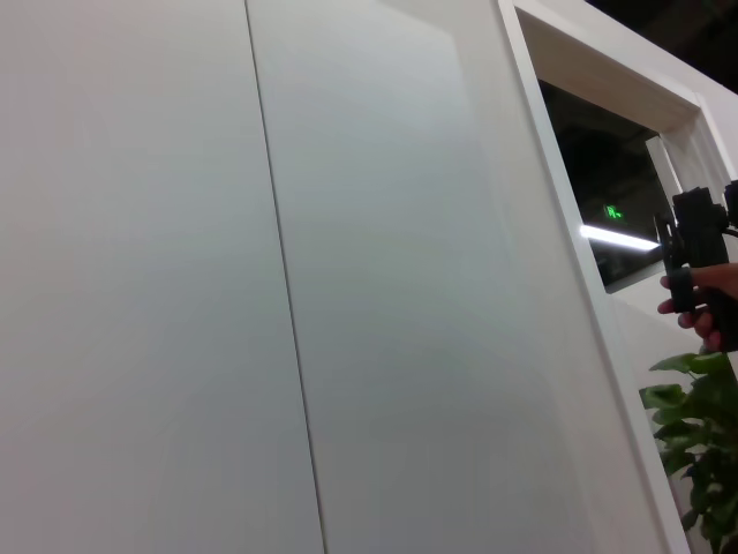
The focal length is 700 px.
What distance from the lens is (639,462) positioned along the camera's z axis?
105.0cm

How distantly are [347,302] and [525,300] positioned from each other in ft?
1.11

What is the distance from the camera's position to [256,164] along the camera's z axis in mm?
791

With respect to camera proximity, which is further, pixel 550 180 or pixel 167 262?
pixel 550 180

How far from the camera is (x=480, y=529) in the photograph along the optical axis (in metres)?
0.80

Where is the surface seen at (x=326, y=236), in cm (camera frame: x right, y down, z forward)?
(-5.9, -5.0, 81.8)

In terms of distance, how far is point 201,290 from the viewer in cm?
68.5

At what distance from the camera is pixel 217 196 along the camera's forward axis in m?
0.74

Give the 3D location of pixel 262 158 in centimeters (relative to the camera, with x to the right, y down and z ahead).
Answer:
(-13.1, -13.7, 80.1)

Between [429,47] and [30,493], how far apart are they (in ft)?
2.84

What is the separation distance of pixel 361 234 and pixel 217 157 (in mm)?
197

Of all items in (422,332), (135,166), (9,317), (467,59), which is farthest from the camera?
(467,59)

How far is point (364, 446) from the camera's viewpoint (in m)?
0.74

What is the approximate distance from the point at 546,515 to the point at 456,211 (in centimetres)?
42.0

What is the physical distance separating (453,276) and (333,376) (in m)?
0.27

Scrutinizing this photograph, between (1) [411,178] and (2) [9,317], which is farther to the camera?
(1) [411,178]

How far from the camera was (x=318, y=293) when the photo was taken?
77.6 cm

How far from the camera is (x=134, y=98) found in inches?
28.50

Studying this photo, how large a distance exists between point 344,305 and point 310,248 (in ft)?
0.25

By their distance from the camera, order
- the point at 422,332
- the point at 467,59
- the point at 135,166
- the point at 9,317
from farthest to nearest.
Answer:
the point at 467,59, the point at 422,332, the point at 135,166, the point at 9,317

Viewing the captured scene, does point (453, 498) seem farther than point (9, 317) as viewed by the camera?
Yes

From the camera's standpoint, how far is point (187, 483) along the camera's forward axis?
1.985ft

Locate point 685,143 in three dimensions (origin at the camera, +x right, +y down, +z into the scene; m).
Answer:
(0.890, -0.389, 2.033)
